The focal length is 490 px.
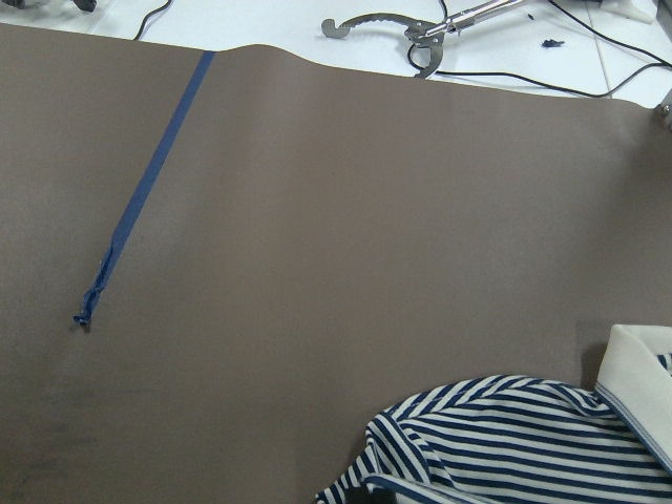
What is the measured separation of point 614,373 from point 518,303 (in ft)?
0.201

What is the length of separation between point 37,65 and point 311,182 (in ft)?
0.823

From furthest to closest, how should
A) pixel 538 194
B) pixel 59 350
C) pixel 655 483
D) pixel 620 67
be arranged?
pixel 620 67, pixel 538 194, pixel 59 350, pixel 655 483

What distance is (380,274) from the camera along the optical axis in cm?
29.7

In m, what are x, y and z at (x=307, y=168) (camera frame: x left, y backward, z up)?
(0.021, -0.342, 0.060)

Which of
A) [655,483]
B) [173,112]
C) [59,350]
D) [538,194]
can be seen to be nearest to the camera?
[655,483]

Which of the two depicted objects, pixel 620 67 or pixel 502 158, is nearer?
pixel 502 158

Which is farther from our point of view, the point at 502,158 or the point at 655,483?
the point at 502,158

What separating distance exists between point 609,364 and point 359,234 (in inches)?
6.24

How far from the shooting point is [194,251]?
0.300 metres

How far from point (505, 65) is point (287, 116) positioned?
358 millimetres

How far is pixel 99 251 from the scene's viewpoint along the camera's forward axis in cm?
29.7

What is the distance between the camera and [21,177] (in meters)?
0.326

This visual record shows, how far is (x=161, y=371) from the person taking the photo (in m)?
0.258

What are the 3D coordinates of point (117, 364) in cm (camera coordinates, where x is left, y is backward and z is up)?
(11.6, -25.9, -5.8)

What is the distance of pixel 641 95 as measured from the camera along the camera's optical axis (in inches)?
22.71

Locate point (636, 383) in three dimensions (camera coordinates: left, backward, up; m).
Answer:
(-0.154, -0.250, -0.066)

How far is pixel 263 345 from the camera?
0.881 ft

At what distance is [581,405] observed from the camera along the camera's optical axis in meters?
0.252

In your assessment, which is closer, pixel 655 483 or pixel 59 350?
pixel 655 483

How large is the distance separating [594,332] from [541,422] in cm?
7.1

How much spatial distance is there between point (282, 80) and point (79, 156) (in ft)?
0.534

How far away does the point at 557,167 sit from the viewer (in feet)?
1.162
